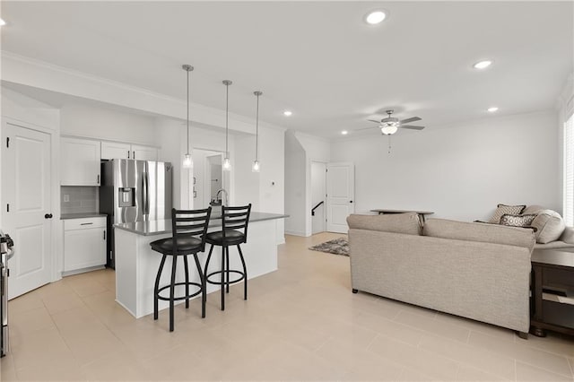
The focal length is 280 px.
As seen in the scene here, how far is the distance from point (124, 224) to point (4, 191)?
1.39 meters

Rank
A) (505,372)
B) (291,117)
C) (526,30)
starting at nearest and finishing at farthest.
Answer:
(505,372), (526,30), (291,117)

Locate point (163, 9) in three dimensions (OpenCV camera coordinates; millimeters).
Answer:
(-967, -1424, 2174)

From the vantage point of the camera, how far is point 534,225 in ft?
13.0

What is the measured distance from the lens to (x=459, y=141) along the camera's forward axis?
6.20m

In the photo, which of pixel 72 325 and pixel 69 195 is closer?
pixel 72 325

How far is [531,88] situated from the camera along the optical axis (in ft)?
13.1

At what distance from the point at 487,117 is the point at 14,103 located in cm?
776

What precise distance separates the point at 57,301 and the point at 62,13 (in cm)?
299

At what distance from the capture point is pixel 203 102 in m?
4.53

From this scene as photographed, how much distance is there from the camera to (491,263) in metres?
2.57

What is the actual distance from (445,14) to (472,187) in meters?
4.87

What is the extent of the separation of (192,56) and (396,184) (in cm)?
577

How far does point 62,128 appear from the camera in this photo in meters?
4.50

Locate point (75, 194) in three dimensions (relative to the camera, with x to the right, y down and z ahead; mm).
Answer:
(-3552, 53, 4664)

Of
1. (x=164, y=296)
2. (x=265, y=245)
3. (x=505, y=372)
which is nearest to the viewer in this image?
(x=505, y=372)

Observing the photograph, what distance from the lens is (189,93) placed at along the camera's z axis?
411 centimetres

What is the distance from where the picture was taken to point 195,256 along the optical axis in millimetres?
2850

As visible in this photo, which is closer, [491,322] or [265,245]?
[491,322]

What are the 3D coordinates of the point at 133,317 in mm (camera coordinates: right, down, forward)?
(-1560, 1287, 2812)

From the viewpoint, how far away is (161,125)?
5461 millimetres

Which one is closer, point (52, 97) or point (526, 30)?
point (526, 30)

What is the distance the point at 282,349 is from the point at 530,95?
516 cm
